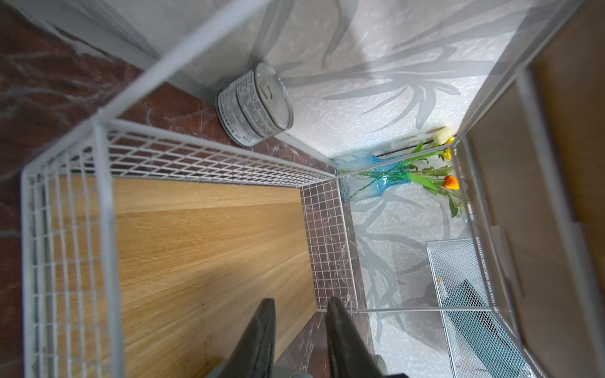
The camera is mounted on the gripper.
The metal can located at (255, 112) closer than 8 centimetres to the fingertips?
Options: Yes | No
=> No
